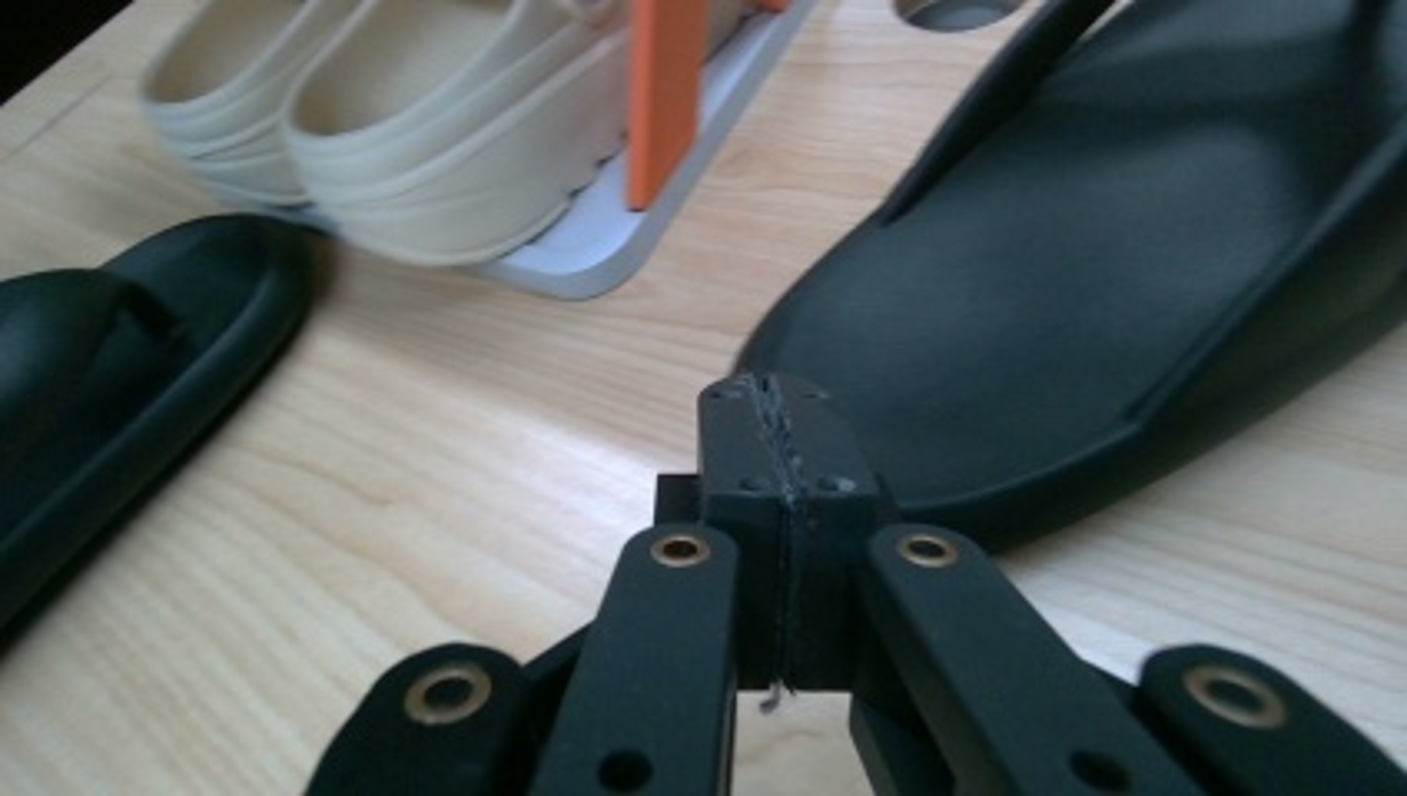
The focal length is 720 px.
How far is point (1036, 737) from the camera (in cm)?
5.0
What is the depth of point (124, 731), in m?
0.194
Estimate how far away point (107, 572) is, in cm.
22.6
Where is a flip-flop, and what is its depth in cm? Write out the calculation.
Location: (1119, 266)
Edges: (970, 93), (1299, 388)
Apparent size = √((1299 − 970)² + (388 − 93)²) = 442 px
Real size ≈ 9.7 cm
Distance = focal length × real size ÷ apparent size = 720 × 9.7 ÷ 442 = 15.8 cm
